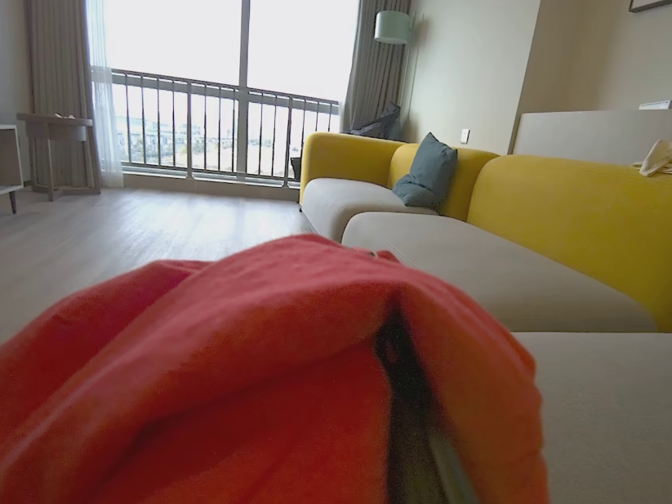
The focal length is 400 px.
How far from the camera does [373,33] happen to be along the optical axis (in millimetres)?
3282

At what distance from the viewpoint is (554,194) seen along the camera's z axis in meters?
1.222

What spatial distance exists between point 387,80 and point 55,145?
8.211 feet

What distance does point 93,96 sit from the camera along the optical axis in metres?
2.984

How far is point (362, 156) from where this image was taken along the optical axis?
8.885 feet

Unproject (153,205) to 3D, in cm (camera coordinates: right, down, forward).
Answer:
(-123.0, -31.3, 280.8)

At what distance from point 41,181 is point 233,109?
148.4cm

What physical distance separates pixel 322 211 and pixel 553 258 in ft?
3.769

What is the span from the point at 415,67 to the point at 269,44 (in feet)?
4.028

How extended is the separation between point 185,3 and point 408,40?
5.833ft

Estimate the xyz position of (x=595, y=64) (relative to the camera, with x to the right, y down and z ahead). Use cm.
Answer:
(117.3, -84.7, 173.0)

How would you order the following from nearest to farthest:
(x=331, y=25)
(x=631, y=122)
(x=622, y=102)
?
(x=631, y=122)
(x=622, y=102)
(x=331, y=25)

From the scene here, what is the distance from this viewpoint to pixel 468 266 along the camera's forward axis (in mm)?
985

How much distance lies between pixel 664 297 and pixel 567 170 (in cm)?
50.6

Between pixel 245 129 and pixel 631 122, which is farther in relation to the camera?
pixel 245 129

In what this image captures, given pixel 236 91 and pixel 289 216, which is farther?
pixel 236 91

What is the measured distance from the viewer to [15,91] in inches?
106.61

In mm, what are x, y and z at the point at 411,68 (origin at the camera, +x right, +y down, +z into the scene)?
(600, -1450, 3145)

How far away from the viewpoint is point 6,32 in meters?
2.578

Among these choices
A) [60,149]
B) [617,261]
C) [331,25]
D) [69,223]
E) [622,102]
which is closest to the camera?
[617,261]

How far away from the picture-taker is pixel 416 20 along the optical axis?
10.278 ft

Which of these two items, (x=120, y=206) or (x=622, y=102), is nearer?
(x=622, y=102)

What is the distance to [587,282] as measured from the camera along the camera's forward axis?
955 millimetres
